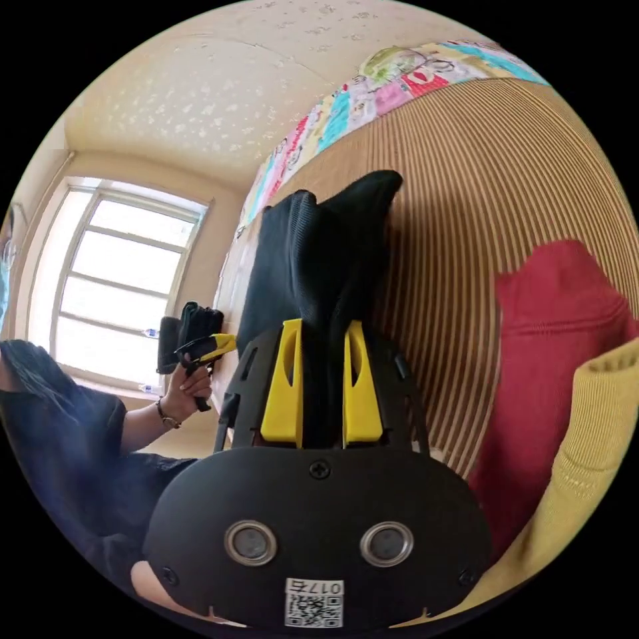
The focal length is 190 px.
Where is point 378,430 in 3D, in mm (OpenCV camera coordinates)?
(21, 39, 61)

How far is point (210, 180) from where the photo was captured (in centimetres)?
150.0

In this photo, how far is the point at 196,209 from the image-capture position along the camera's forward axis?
5.188ft

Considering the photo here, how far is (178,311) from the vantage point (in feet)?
4.930

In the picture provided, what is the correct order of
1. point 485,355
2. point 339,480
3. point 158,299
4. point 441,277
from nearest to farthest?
point 339,480
point 485,355
point 441,277
point 158,299

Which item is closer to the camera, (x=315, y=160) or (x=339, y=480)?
(x=339, y=480)

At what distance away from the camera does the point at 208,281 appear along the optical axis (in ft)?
5.405

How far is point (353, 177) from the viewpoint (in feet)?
1.004

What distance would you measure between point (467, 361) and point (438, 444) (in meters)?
0.078

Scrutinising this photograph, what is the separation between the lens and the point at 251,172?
4.673 feet

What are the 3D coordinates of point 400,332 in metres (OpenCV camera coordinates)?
(0.084, 0.006, 0.186)

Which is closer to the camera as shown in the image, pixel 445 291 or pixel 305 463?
pixel 305 463

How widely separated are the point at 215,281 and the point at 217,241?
422 millimetres

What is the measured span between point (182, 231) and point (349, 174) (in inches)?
91.13

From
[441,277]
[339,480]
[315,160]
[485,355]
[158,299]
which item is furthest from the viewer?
[158,299]

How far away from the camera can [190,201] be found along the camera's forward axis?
1.441 m

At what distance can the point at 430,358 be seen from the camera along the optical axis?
0.510 ft

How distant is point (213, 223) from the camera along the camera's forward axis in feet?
5.281

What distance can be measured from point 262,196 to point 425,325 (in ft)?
3.832

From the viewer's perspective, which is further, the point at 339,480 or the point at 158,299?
the point at 158,299

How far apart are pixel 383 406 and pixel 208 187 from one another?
97.71 inches

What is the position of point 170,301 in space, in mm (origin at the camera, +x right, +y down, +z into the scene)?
(-1607, -268, 1601)

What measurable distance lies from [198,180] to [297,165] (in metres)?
1.789
